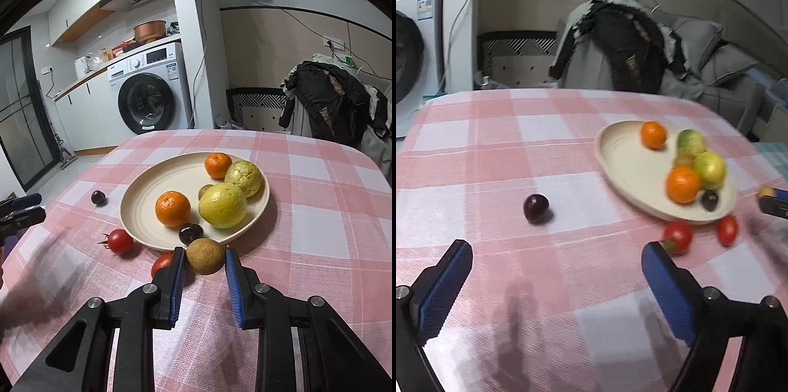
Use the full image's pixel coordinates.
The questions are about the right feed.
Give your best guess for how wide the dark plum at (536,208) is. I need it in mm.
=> 23mm
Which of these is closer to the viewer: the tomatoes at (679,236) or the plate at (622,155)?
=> the tomatoes
